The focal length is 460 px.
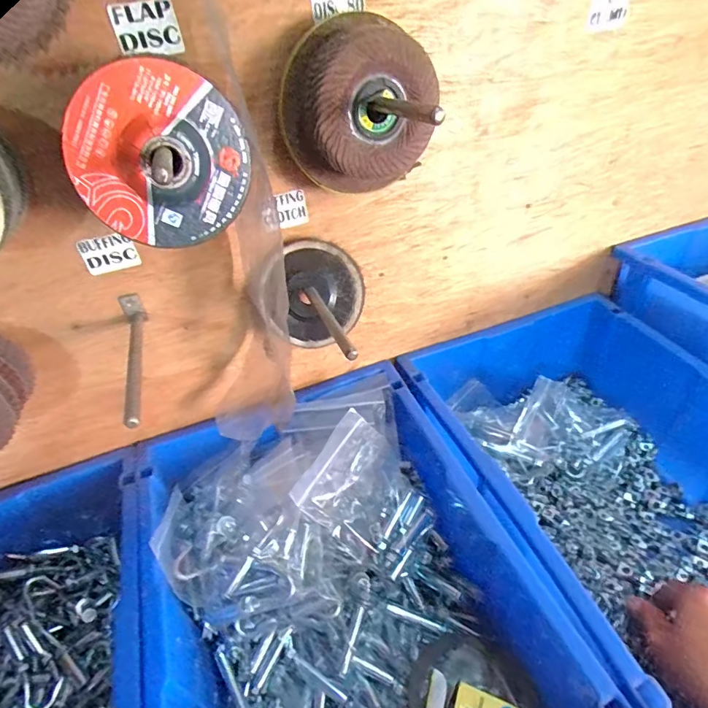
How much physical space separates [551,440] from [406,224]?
33.6 cm

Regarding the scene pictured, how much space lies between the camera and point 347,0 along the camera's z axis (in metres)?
0.330

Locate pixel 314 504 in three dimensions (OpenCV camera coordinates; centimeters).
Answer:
(-3.6, 13.5, 41.3)

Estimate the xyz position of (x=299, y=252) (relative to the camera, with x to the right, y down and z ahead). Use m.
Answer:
(-0.048, -0.089, 0.406)

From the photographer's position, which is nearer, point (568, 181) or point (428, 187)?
point (428, 187)

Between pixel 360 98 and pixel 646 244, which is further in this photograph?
pixel 646 244

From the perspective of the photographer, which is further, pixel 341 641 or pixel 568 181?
pixel 568 181

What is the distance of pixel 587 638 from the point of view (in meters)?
0.320

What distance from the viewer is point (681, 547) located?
0.499 m

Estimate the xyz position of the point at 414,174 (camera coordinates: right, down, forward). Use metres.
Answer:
(0.056, -0.166, 0.425)

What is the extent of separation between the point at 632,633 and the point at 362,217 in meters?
0.459

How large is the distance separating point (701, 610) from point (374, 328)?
37.4cm

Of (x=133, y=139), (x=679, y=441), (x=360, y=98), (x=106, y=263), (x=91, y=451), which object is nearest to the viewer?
(x=133, y=139)

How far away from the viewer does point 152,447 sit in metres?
0.479

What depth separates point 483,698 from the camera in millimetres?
376

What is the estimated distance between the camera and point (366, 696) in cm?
40.2

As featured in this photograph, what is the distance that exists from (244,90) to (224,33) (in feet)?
0.113

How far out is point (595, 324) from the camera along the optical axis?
23.91 inches

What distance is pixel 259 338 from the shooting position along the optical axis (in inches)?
17.73

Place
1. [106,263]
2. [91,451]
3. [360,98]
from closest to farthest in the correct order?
[360,98] → [106,263] → [91,451]

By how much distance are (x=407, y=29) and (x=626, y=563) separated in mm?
542

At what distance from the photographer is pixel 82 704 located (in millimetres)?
403

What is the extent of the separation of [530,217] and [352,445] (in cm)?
30.8
